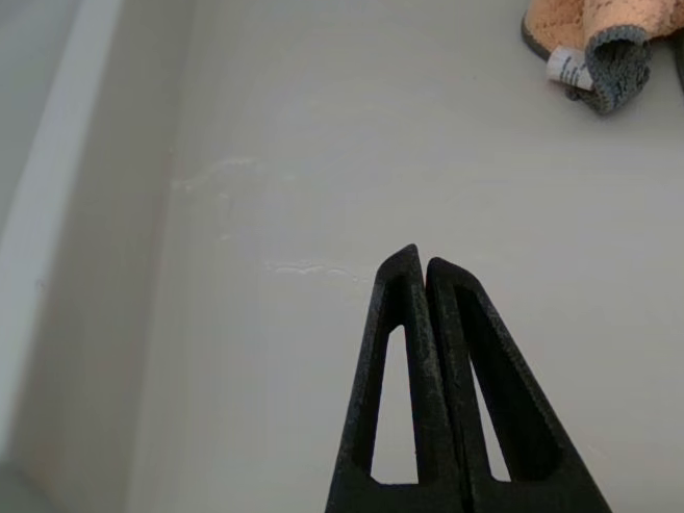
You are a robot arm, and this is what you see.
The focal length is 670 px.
What distance is point (465, 158) from the camera at? Roughly is fine.
Answer: 10 inches
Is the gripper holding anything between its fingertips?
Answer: No, nothing is held.
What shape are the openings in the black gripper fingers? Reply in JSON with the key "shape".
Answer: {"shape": "roughly triangular"}
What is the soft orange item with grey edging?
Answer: It looks like a cloth.
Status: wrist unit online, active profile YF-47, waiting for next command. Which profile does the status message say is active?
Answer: The active profile is YF-47.
What's the difference between how far point (624, 126) is and how far point (155, 494) is from the camera? Roughly is fine.
Answer: 3 inches
Which is nearer to us in this shot, point (84, 264) or the small white tag at (567, 68)?
Answer: Point (84, 264)
How much extra depth does point (64, 137) have over point (97, 504)? Roughly is fine.
Answer: 1 inch
